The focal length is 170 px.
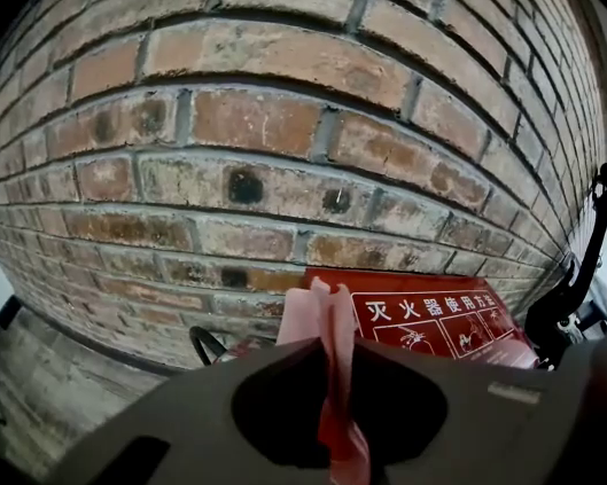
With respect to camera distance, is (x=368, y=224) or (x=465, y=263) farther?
(x=465, y=263)

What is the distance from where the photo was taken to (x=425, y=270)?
230 mm

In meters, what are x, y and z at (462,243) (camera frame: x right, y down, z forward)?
(0.248, -0.002, 0.206)

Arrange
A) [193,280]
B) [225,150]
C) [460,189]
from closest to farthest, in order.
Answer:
[225,150] → [460,189] → [193,280]

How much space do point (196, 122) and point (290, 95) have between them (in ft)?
0.261

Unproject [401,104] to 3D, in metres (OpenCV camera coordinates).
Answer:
(0.081, -0.124, 0.117)

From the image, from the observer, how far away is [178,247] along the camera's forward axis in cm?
18.3

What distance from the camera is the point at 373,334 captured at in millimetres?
127

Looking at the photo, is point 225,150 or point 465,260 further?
point 465,260

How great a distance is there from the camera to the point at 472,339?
4.80 inches

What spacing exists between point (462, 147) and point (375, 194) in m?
0.120

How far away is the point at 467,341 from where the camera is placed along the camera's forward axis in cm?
12.1

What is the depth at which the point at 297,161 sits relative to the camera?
145mm

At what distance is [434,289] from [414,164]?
6.13 inches

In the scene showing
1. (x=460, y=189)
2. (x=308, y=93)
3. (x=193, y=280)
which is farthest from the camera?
(x=193, y=280)

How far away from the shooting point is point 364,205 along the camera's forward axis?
17.0 cm

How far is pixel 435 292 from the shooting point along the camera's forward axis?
176 millimetres

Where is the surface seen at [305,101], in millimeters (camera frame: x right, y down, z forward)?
(-1, -113, 119)

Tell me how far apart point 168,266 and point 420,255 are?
0.340 metres

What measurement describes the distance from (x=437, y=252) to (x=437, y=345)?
146mm

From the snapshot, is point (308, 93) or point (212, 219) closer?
point (308, 93)

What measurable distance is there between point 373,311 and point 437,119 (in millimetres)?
199

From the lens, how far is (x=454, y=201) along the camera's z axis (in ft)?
0.551
